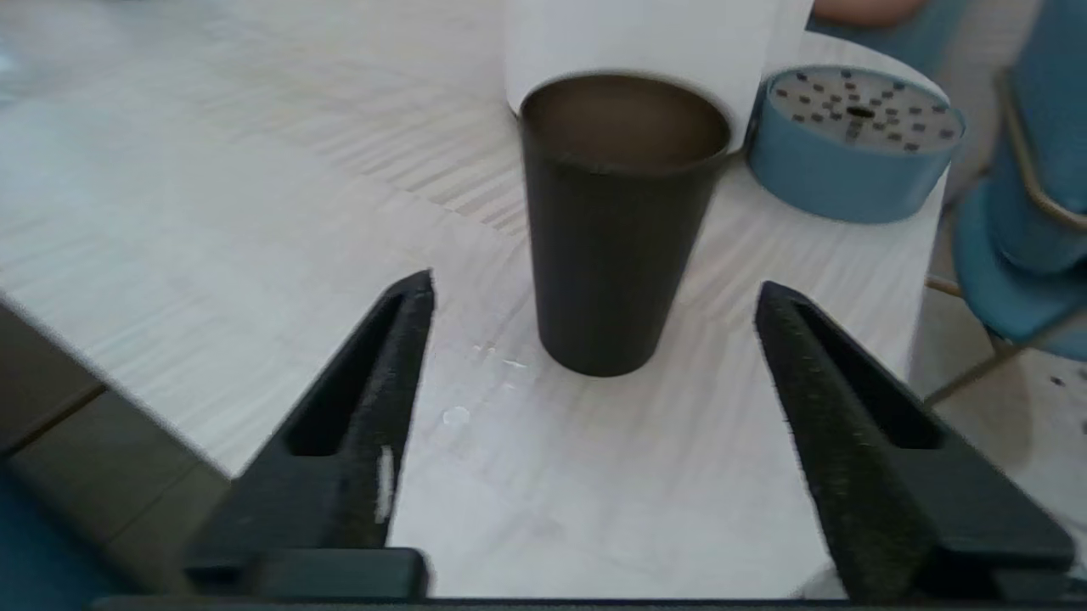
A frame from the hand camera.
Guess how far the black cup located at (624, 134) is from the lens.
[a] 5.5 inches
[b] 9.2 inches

[b] 9.2 inches

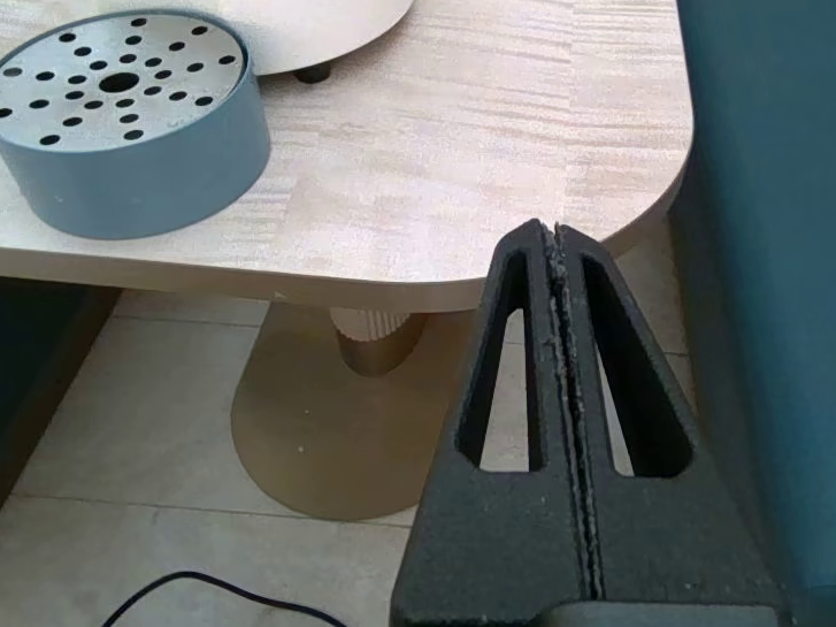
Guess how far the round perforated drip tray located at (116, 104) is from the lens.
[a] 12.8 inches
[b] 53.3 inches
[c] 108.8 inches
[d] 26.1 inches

[a] 12.8 inches

